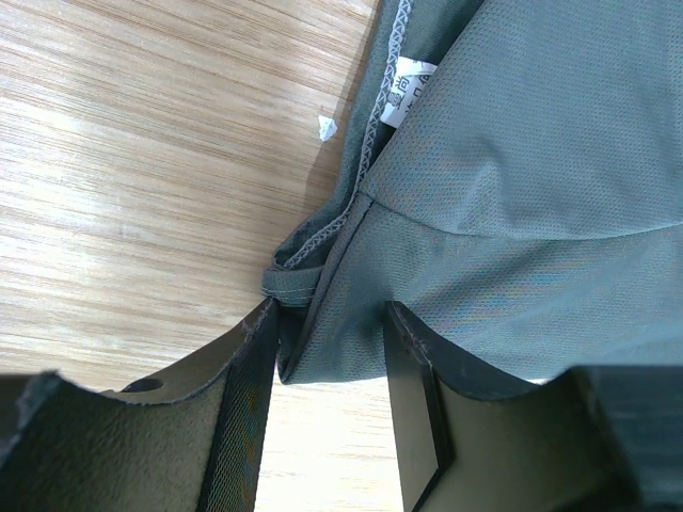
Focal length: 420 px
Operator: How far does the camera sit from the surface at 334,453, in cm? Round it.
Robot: It's roughly 19 centimetres from the lens.
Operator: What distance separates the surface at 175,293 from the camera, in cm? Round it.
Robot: Roughly 14 centimetres.
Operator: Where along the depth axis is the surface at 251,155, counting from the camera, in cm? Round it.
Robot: Approximately 13 centimetres.
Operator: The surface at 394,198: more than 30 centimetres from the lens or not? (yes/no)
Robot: no
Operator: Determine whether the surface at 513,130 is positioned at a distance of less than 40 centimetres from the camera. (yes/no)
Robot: yes
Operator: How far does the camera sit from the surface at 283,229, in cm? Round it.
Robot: 14 centimetres or so.
